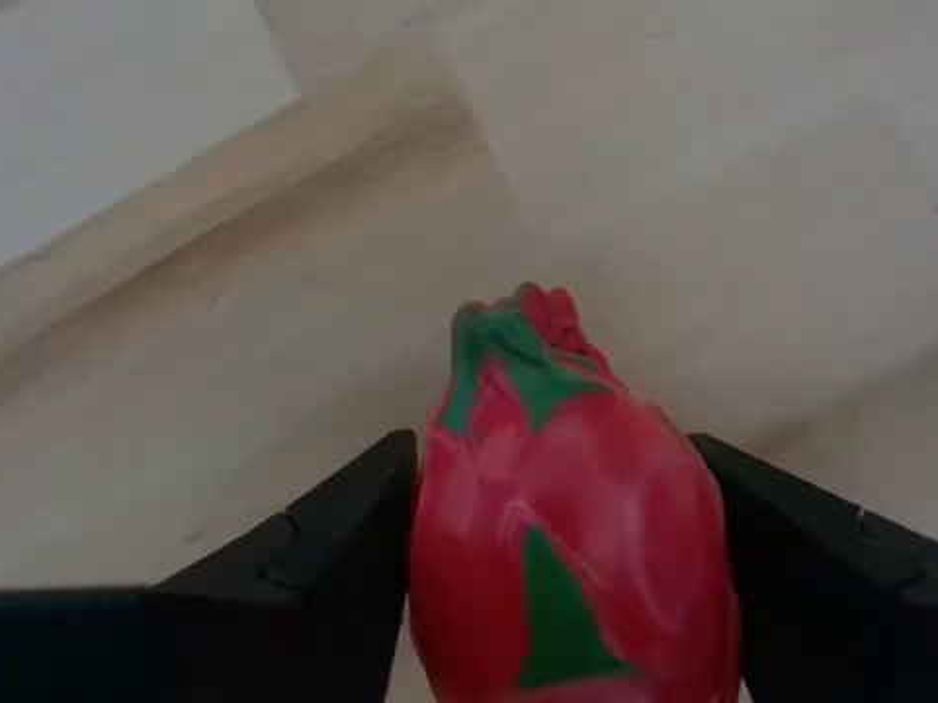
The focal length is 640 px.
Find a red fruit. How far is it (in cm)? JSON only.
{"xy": [573, 598], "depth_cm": 7.1}
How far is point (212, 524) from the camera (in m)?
0.117
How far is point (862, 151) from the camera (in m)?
0.110
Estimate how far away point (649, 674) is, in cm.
6.9
